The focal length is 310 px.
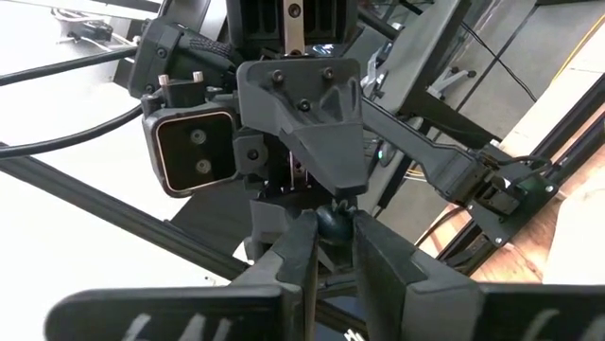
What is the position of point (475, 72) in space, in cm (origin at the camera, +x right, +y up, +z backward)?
(142.9, 84.4, -261.6)

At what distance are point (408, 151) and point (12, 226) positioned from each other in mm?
2763

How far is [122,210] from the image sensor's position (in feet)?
1.76

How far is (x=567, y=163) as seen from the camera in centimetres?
44.0

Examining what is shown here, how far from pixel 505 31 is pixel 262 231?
310.3cm

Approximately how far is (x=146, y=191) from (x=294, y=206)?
10.372ft

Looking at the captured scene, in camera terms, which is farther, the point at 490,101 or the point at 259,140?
the point at 490,101

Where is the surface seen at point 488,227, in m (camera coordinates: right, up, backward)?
(0.300, -0.096, -0.509)

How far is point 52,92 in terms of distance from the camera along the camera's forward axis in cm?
263.8

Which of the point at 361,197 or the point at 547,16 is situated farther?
the point at 547,16

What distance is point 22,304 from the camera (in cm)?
206.4

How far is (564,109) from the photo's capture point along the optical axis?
0.51m

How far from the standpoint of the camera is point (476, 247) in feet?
1.70

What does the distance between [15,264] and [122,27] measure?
2.12m

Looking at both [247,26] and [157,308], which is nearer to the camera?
[157,308]

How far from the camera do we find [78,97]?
2900 millimetres

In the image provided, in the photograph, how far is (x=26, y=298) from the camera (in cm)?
207.4

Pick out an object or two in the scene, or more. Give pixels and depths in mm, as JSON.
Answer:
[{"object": "berry", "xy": [331, 223], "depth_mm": 103}]
